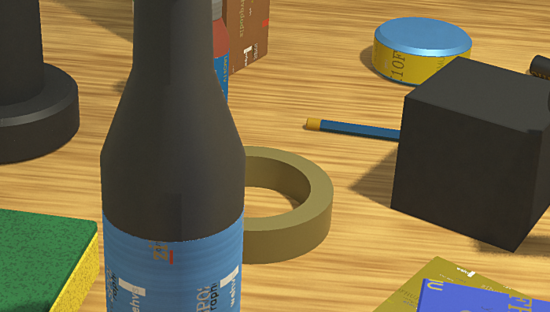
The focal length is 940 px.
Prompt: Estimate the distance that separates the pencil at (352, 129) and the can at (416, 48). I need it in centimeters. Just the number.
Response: 11.7

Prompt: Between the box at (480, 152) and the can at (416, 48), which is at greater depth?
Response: can

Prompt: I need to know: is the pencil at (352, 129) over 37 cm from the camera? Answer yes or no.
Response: yes

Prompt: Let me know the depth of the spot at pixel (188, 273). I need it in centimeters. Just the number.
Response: 38.1

